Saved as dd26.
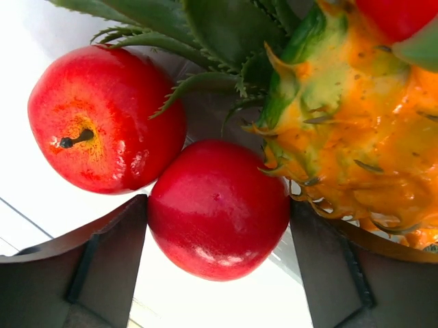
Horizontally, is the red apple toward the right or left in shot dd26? left
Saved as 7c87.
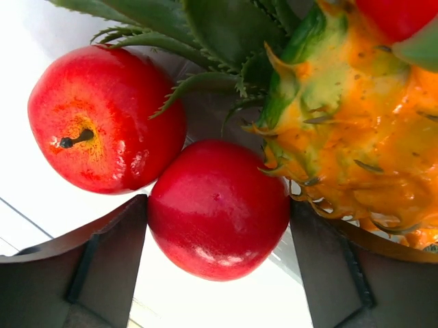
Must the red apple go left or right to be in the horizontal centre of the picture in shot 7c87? right
